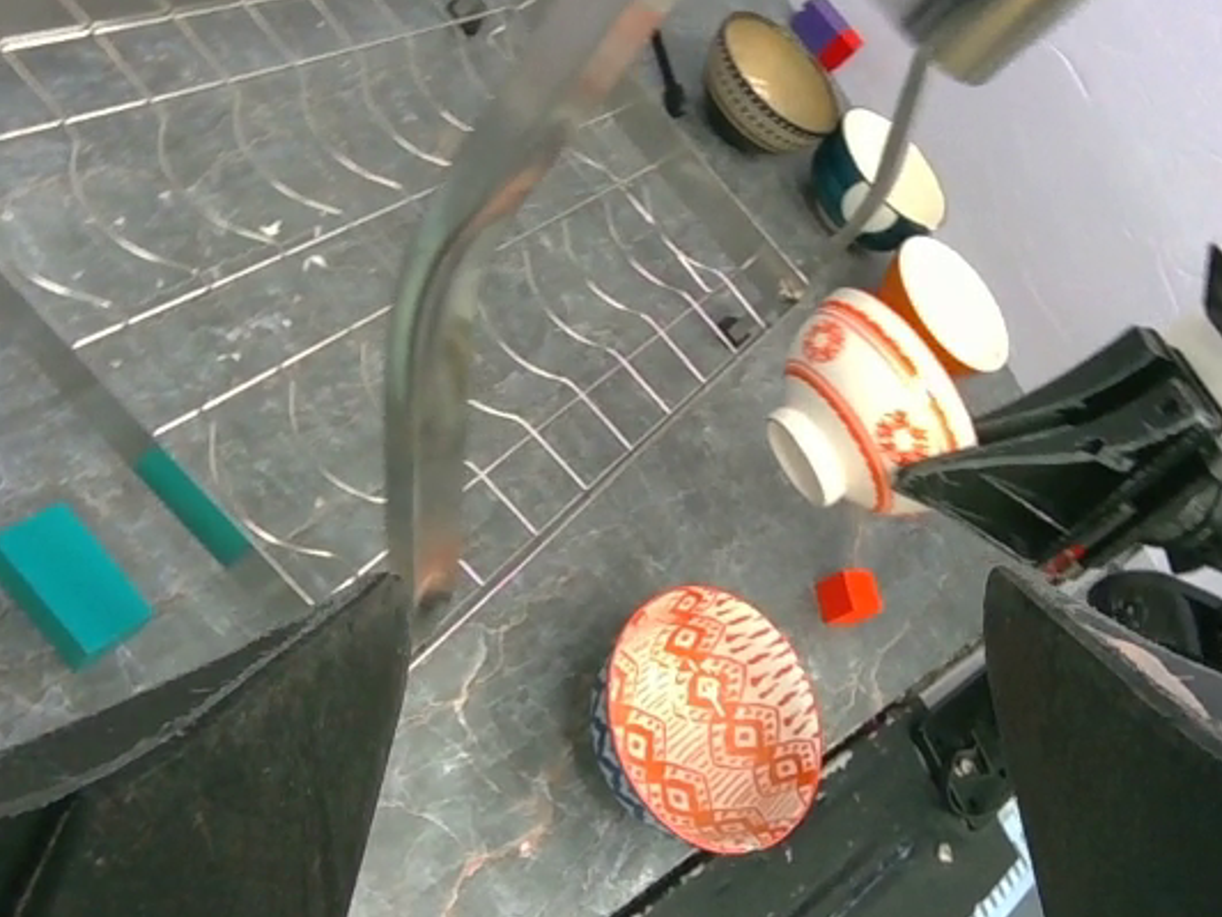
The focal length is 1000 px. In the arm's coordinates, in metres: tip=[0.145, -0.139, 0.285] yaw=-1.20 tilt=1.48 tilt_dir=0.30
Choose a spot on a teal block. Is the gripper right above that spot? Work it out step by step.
Teal block: at (63, 580)
Where the gripper would land: (218, 876)
Error right in the image ≈ -0.076 m
Error up in the image ≈ 0.081 m
Image right, in the arm's axes = (cos(yaw), sin(yaw)) = (cos(-1.20), sin(-1.20)) = (0.362, -0.932)
Image up, in the arm's axes = (-sin(yaw), cos(yaw)) = (0.932, 0.362)
Move = error right · image right + error up · image up = -0.076 · (0.362, -0.932) + 0.081 · (0.932, 0.362) = (0.048, 0.100) m
New position = tip + move = (0.145, -0.139) + (0.048, 0.100) = (0.193, -0.039) m
Length of the move = √(0.048² + 0.100²) = 0.111 m
Lined up (within 0.02 m)? 0.111 ≥ 0.02, so no
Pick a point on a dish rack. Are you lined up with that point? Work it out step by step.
Dish rack: at (157, 141)
Where the gripper would land: (218, 876)
Error right in the image ≈ -0.102 m
Error up in the image ≈ 0.305 m
Image right, in the arm's axes = (cos(yaw), sin(yaw)) = (cos(-1.20), sin(-1.20)) = (0.362, -0.932)
Image up, in the arm's axes = (-sin(yaw), cos(yaw)) = (0.932, 0.362)
Move = error right · image right + error up · image up = -0.102 · (0.362, -0.932) + 0.305 · (0.932, 0.362) = (0.247, 0.205) m
New position = tip + move = (0.145, -0.139) + (0.247, 0.205) = (0.392, 0.066) m
Length of the move = √(0.247² + 0.205²) = 0.321 m
Lined up (within 0.02 m)? 0.321 ≥ 0.02, so no
